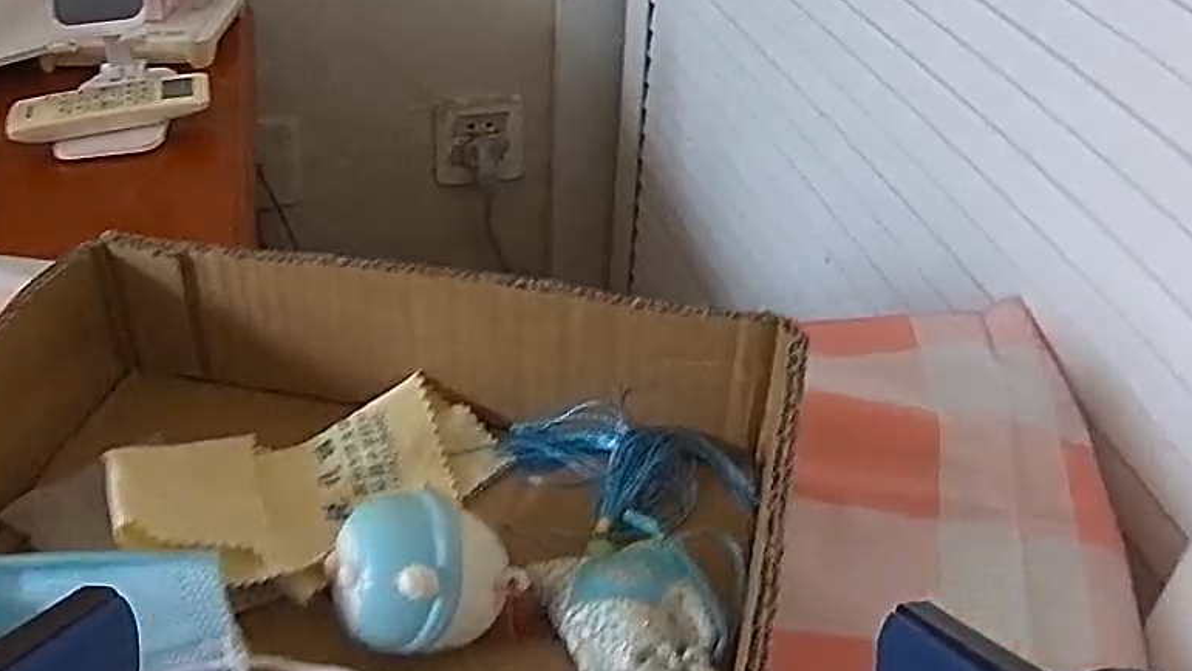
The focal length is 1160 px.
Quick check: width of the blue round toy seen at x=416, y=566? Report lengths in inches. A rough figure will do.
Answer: Approx. 2 inches
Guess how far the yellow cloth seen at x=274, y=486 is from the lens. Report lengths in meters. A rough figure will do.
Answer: Approx. 0.37 meters
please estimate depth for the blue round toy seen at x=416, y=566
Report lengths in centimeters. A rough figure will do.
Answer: Approx. 30 centimeters
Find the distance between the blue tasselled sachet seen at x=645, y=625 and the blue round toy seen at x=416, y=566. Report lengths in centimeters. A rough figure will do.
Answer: Approx. 6 centimeters
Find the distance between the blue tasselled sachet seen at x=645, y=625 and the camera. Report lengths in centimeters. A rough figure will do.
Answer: Approx. 30 centimeters
